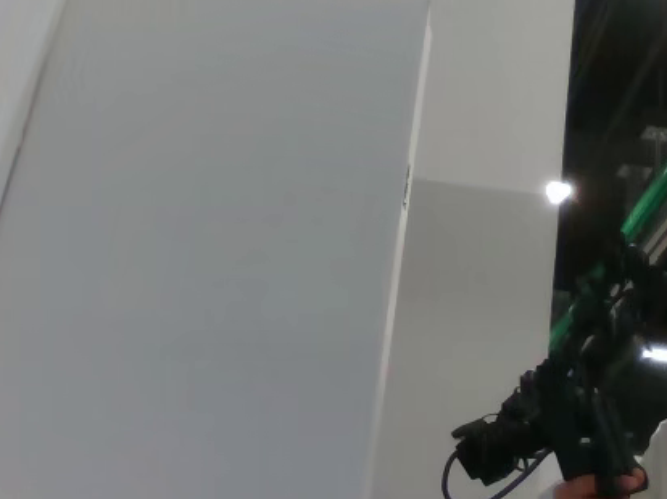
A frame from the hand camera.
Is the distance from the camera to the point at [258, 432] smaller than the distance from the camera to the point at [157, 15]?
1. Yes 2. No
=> 1
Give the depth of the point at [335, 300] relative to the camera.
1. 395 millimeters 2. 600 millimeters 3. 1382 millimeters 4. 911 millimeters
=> 4
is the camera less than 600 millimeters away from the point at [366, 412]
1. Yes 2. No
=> 2
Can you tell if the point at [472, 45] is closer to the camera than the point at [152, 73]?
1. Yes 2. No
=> 2
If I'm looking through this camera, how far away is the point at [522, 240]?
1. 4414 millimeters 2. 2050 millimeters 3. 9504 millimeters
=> 2
